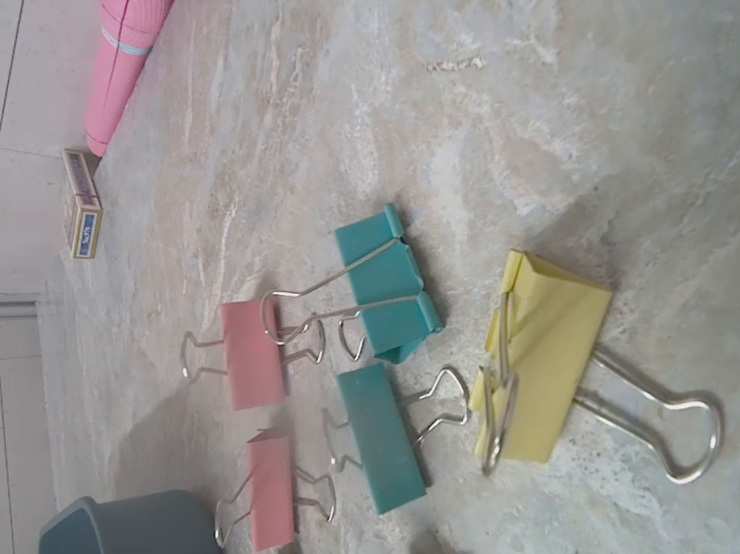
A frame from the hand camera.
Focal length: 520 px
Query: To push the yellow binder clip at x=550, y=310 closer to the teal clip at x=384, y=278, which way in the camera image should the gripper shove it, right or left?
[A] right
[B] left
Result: [B]
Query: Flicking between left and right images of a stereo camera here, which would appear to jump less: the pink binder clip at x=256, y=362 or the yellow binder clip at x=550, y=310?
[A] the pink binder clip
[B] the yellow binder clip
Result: [A]
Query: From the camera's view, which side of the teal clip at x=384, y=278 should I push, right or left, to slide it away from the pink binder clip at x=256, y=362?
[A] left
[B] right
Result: [A]
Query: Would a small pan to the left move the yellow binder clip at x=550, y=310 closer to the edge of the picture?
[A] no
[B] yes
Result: [B]
